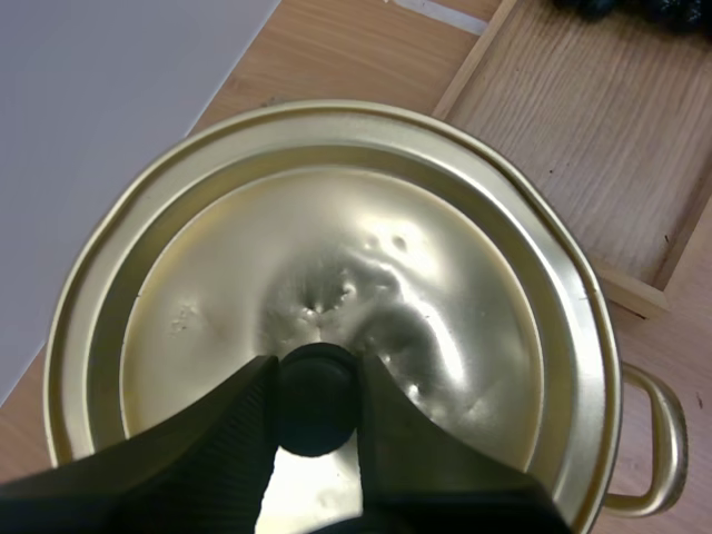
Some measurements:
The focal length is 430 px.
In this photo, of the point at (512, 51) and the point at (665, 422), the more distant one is the point at (512, 51).
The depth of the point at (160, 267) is 5.7 in.
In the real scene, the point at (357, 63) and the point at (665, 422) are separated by 10.5 in, point to point.
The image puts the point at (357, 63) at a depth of 11.6 in.
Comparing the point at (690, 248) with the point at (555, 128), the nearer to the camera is the point at (690, 248).
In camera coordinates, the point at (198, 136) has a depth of 5.3 in.
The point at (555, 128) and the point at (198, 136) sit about 8.4 in from each other.
